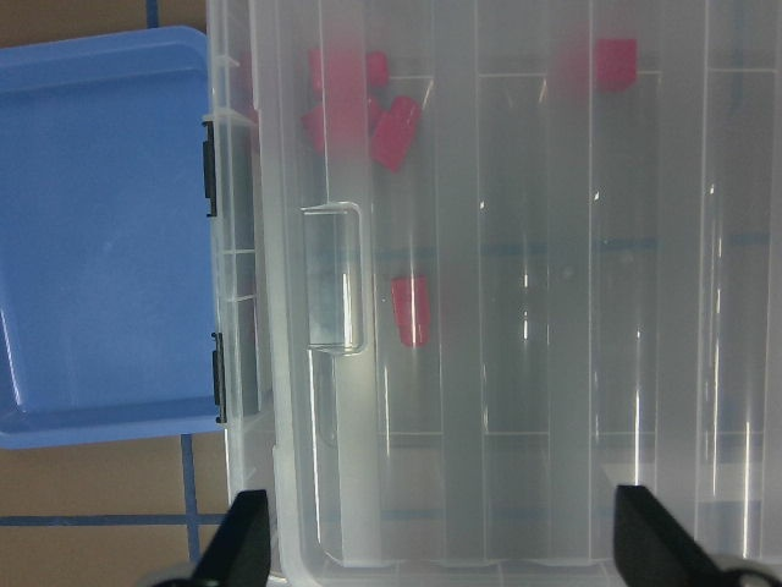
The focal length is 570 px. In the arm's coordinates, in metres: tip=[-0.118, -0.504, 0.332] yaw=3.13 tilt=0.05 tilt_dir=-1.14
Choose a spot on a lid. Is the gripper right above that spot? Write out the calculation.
Lid: at (106, 314)
Spot straight below the gripper: (420, 337)
Offset right in the image: about -0.275 m
Offset up in the image: about 0.023 m
Image right, in the arm's axes = (cos(yaw), sin(yaw)) = (cos(3.13), sin(3.13)) = (-1.000, 0.012)
Image up, in the arm's axes = (-sin(yaw), cos(yaw)) = (-0.012, -1.000)
Move = offset right * image right + offset up * image up = -0.275 * (-1.000, 0.012) + 0.023 * (-0.012, -1.000) = (0.275, -0.026) m
Goal = tip + move = (-0.118, -0.504) + (0.275, -0.026) = (0.157, -0.530) m
Distance to move = sqrt(0.275^2 + (-0.026)^2) = 0.276 m
Lined up (within 0.02 m)? 0.276 >= 0.02, so no
